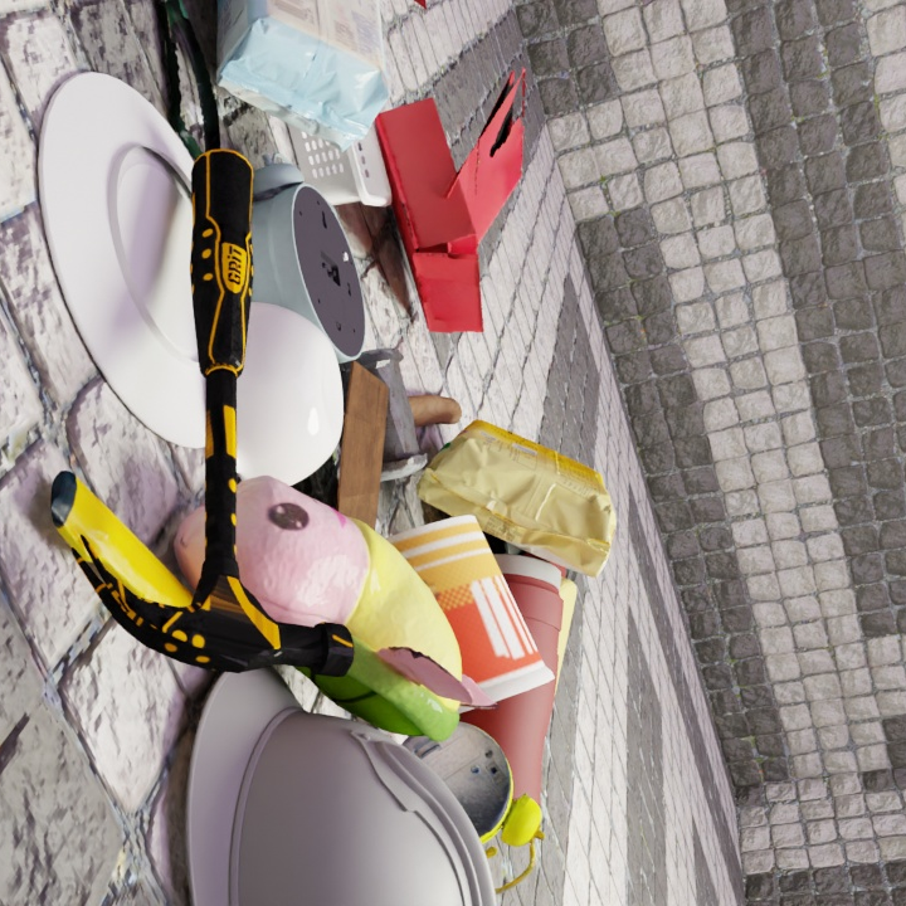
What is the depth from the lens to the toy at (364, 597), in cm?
63.1
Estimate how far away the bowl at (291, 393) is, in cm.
68.3
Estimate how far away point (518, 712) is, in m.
0.843
